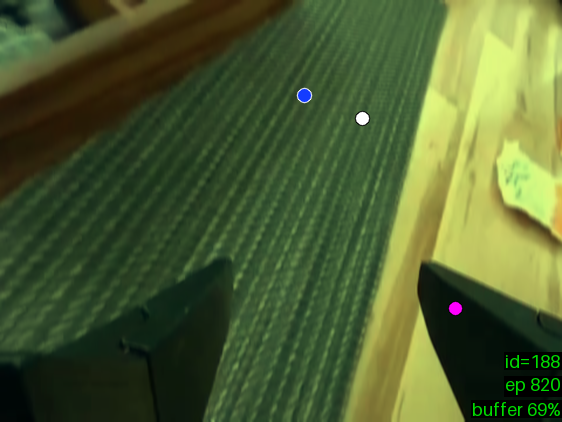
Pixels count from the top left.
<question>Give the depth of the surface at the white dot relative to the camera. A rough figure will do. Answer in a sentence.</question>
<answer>The camera sees the surface at the white dot at a depth of 24cm.</answer>
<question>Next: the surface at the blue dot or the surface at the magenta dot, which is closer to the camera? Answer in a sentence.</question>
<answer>Measured from the camera, the closer of the surface at the blue dot and the surface at the magenta dot is the surface at the magenta dot.</answer>
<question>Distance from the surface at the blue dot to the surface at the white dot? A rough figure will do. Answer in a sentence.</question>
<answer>The segment joining the surface at the white dot and the surface at the blue dot has a length of 4cm.</answer>
